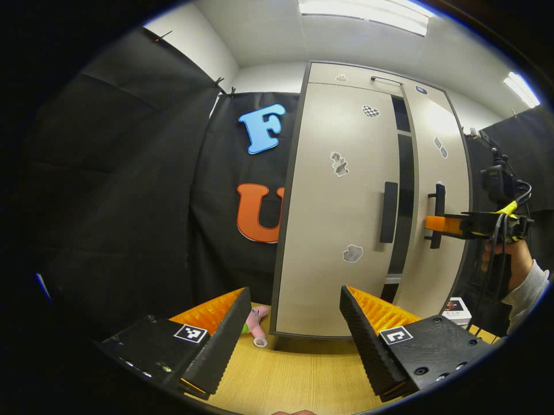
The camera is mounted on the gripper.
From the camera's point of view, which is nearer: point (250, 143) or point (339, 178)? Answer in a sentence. Point (339, 178) is closer.
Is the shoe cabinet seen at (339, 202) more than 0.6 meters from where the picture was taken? no
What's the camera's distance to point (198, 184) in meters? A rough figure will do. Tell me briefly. 0.82 meters.
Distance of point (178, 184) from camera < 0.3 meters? no
